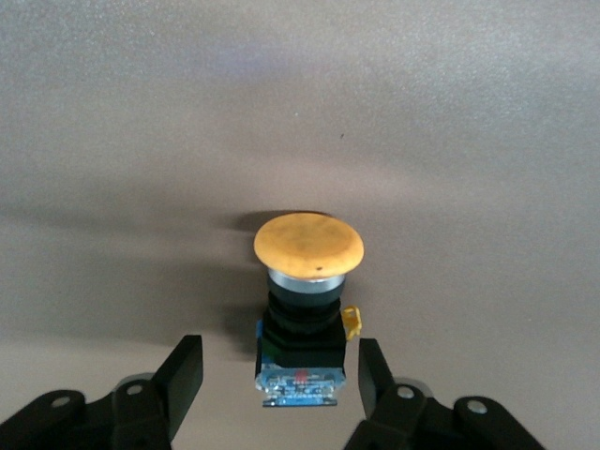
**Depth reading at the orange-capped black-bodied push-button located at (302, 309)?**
Around 13.0 centimetres

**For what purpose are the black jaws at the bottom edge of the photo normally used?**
They are normally used to grasp and hold objects.

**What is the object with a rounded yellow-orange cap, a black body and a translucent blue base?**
A push-button switch.

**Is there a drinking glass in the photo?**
No, there is not.

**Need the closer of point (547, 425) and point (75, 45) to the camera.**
Point (75, 45)

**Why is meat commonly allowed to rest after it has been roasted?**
Resting allows the juices to redistribute, so that the meat remains moist when it is carved.

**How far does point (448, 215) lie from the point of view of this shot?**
Around 14.6 centimetres

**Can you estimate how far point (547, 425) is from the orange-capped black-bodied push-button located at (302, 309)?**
Around 18.3 centimetres

